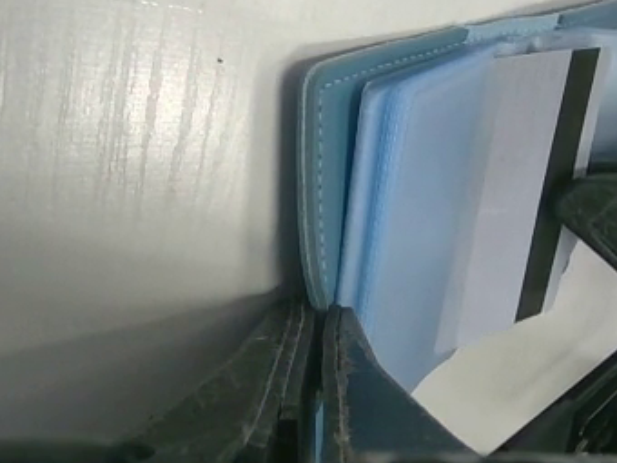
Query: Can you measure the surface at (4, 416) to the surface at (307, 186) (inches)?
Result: Around 2.5 inches.
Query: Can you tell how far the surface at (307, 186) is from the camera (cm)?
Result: Approximately 13.2 centimetres.
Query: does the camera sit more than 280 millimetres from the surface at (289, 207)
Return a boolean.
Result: false
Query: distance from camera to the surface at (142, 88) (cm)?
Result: The depth is 10.4 centimetres.
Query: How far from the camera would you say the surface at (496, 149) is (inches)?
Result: Estimated at 6.8 inches.
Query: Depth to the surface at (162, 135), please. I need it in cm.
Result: Roughly 11.0 centimetres.
